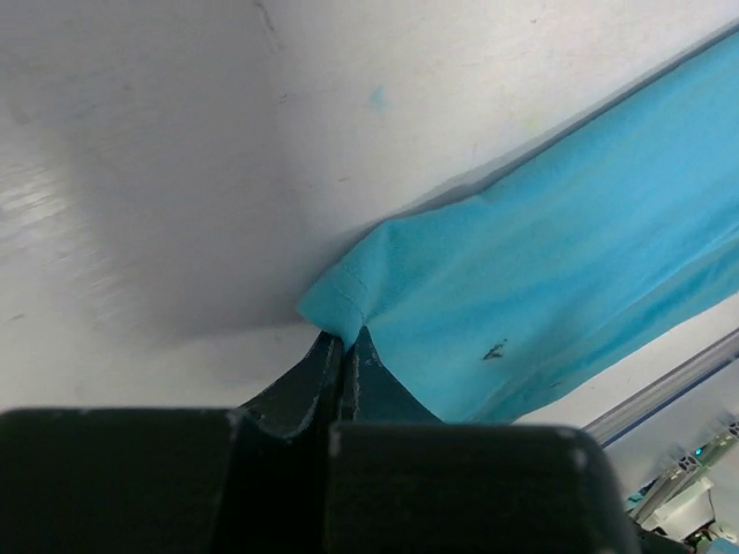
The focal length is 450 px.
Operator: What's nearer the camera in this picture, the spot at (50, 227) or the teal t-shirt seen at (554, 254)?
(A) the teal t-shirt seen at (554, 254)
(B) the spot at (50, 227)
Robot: B
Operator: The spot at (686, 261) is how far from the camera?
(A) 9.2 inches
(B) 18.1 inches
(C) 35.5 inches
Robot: A
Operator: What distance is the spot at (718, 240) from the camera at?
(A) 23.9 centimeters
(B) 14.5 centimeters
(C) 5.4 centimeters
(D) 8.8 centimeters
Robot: A
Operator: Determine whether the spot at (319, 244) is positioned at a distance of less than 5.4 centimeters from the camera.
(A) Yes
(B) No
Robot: B
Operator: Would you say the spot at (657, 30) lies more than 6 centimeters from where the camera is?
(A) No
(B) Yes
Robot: B
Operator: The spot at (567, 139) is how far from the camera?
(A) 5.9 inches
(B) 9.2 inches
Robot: A
